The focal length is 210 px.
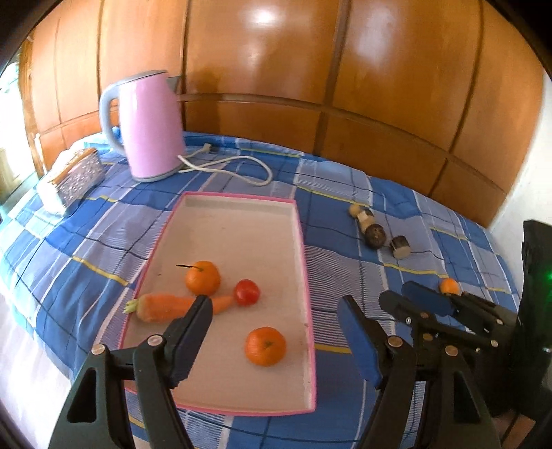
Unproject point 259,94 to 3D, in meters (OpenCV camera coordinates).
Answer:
(-0.035, -0.361, 0.435)

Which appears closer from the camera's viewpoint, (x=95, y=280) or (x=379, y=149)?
(x=95, y=280)

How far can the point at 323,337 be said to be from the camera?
0.723 ft

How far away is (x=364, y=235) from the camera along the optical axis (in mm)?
341

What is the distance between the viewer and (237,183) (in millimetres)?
418

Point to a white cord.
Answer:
(227, 169)

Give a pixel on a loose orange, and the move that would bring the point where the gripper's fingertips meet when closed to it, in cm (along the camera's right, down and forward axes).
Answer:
[449, 287], offset (30.3, 4.6, 13.5)

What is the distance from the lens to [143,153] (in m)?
0.36

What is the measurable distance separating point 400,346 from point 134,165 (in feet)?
1.69

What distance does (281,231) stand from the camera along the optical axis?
328 millimetres

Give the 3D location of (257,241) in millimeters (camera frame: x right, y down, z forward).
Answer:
(-24, 2, 309)

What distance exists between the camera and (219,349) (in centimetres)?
19.4

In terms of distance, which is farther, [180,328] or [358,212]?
[358,212]

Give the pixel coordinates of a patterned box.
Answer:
[78, 174]

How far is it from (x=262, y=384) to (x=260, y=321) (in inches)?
2.82

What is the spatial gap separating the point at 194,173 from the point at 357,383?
0.48 m

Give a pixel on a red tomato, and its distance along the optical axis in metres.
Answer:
(247,292), 0.223 metres

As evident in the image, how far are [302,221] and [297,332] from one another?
0.645 ft

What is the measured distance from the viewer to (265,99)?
17.54 inches

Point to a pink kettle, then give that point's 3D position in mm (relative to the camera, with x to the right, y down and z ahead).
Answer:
(148, 128), at (-250, -224, 326)

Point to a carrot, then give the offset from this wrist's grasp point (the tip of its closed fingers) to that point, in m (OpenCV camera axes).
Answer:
[166,306], offset (-0.105, 0.030, 0.051)

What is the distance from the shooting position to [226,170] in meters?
0.45

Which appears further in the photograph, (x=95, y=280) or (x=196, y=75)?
(x=196, y=75)
